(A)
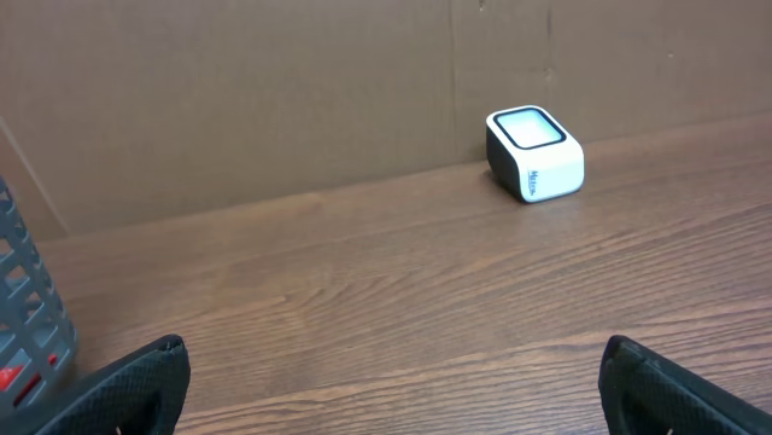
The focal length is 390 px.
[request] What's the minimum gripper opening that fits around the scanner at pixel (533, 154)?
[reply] 117mm
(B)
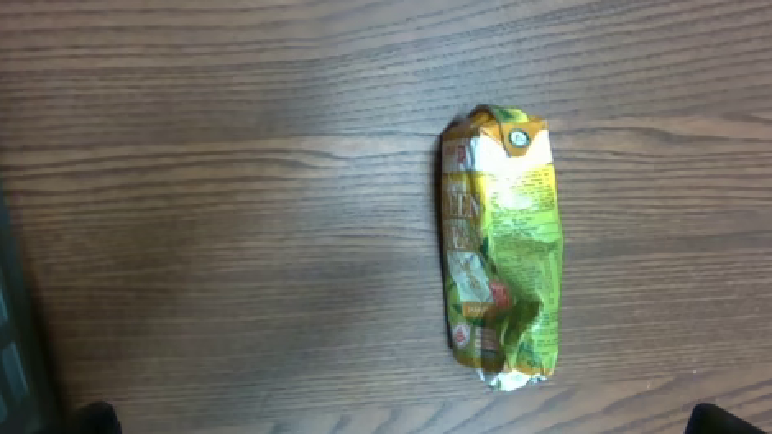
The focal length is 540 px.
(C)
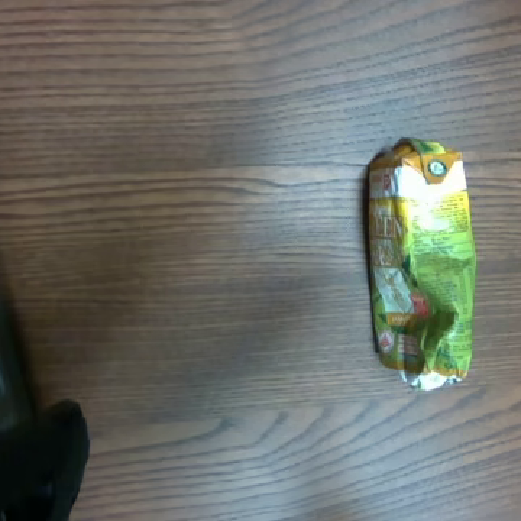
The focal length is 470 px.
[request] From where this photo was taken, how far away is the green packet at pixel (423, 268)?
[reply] 259mm
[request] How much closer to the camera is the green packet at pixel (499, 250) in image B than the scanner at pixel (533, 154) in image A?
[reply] 216mm
